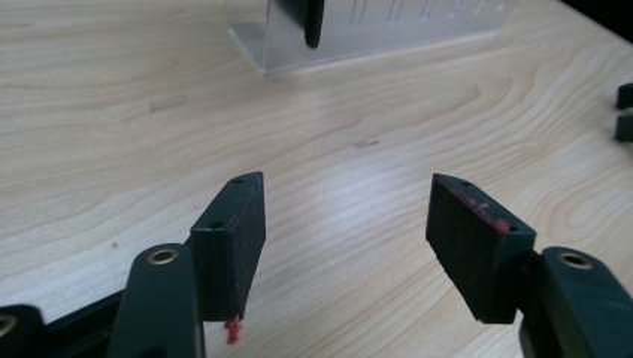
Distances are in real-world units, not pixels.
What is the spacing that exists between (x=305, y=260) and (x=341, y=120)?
0.105 metres

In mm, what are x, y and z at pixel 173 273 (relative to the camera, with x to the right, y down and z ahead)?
(-27, 18, 62)

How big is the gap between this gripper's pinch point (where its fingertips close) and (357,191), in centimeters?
7.8

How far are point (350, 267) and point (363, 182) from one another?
0.055 m

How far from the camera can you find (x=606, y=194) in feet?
0.778

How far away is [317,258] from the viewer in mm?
161

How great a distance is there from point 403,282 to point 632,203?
0.206 meters

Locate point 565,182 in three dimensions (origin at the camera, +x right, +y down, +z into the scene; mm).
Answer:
(181, 2, 235)

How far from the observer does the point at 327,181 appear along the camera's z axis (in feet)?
0.622

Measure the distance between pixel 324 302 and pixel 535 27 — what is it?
440 millimetres

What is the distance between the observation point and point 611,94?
33.4cm

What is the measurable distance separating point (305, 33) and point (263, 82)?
1.72 inches

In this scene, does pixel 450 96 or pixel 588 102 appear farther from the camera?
pixel 588 102

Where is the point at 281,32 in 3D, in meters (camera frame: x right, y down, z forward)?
(-0.024, -0.099, 0.218)

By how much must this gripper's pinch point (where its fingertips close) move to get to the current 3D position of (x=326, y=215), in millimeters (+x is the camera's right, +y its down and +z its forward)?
(-4, 12, 62)

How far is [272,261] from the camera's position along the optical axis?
15.5 centimetres

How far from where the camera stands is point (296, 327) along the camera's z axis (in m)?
0.140

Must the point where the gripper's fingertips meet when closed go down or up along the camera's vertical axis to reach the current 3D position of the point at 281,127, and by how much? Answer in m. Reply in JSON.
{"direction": "up", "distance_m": 0.040}

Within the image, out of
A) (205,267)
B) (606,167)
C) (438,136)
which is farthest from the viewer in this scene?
(606,167)

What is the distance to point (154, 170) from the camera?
0.555ft

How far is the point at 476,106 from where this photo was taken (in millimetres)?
268

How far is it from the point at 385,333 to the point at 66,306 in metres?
0.133

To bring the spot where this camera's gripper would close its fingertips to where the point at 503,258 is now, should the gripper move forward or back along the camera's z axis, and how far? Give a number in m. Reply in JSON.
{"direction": "back", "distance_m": 0.044}

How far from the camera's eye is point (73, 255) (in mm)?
137

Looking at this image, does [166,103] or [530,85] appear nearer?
[166,103]

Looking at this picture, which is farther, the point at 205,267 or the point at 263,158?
the point at 263,158

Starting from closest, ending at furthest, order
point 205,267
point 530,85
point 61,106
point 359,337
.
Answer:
point 205,267 < point 359,337 < point 61,106 < point 530,85
